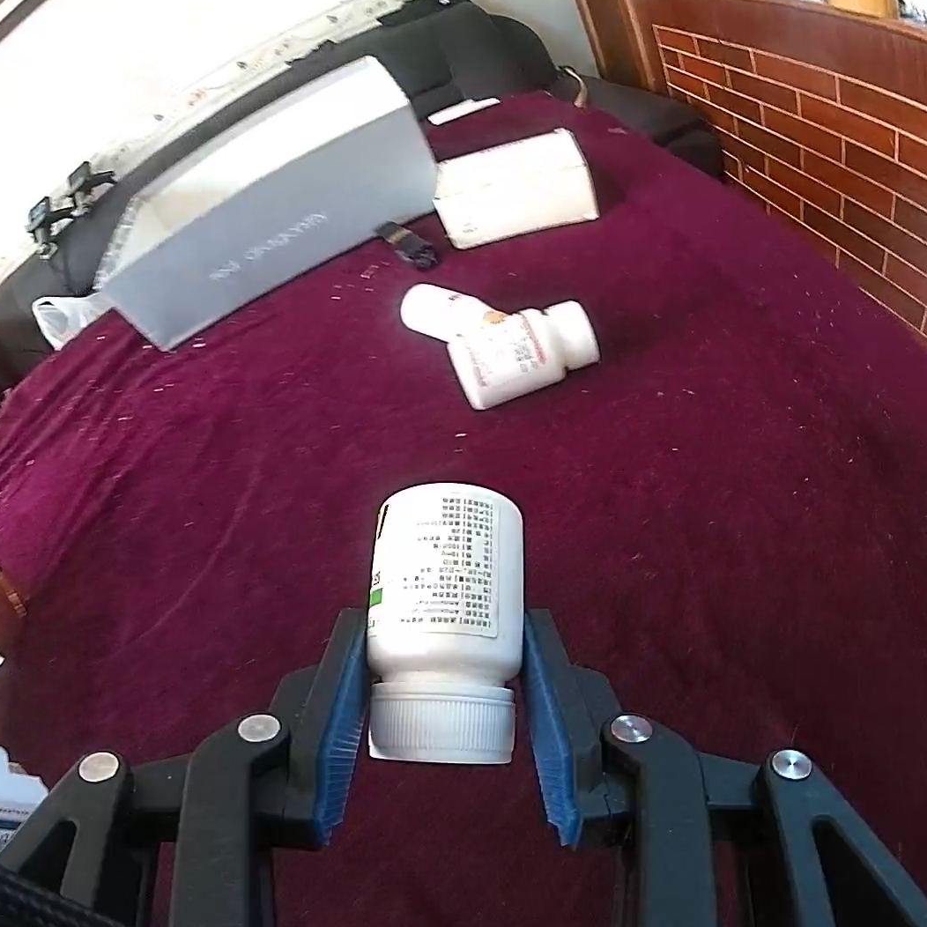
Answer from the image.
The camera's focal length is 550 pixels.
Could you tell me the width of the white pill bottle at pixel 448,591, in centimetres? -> approximately 3.1 cm
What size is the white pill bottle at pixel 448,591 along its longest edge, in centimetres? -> approximately 5.6 cm
